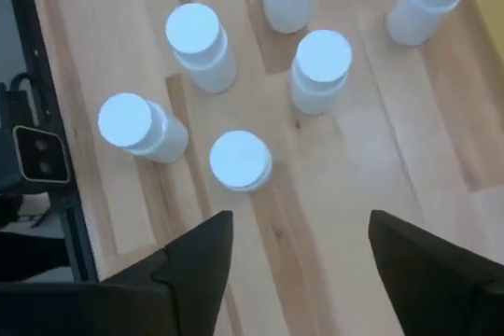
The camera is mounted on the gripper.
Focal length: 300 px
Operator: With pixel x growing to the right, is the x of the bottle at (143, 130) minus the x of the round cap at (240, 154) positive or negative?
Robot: Negative.
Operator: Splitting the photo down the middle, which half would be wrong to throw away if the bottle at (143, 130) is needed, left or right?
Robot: Left.
